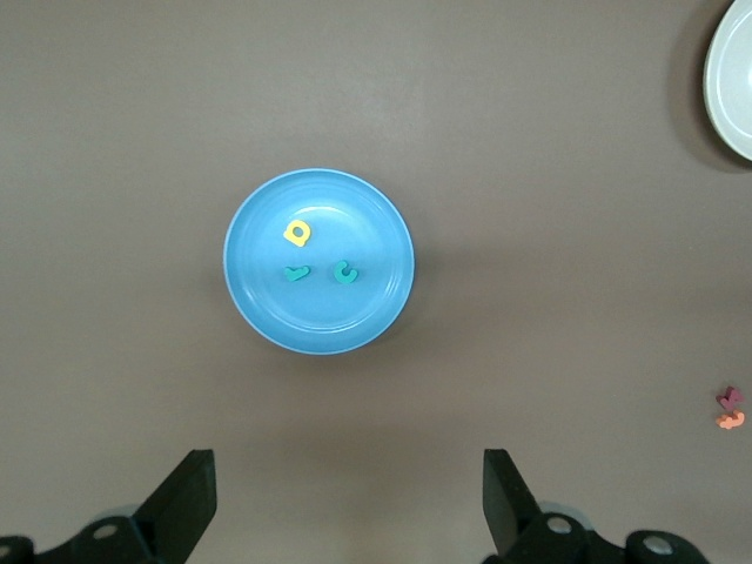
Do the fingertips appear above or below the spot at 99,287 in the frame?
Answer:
below
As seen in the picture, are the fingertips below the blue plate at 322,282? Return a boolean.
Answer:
true
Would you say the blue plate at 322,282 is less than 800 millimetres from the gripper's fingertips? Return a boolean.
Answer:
true
